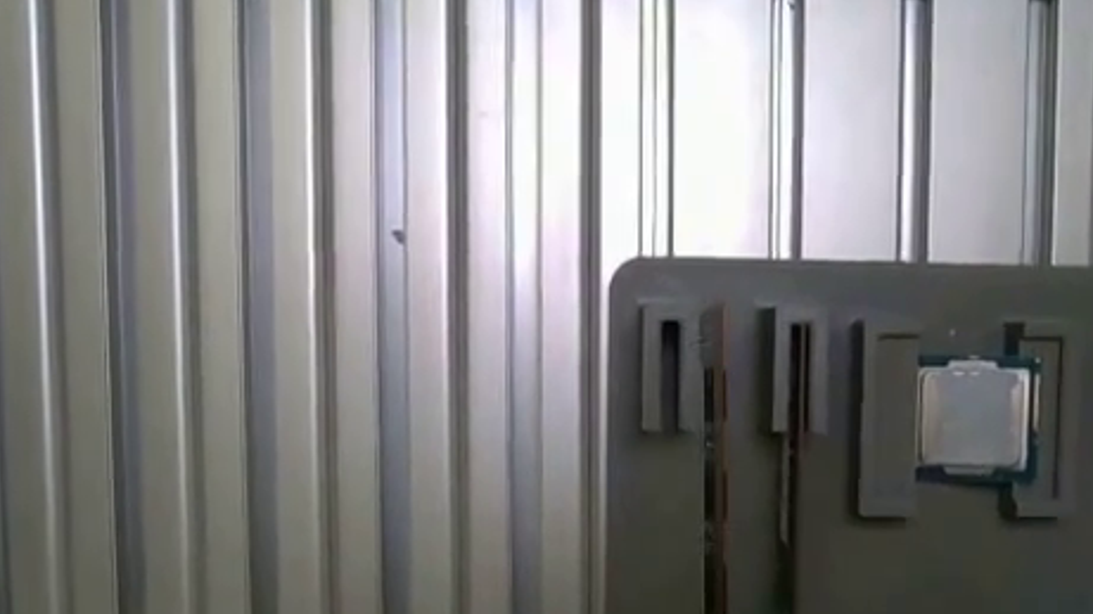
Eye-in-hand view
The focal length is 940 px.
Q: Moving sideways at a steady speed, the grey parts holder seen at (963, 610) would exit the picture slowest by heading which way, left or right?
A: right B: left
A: B
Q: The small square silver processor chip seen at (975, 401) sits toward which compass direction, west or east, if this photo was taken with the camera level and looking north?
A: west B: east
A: B
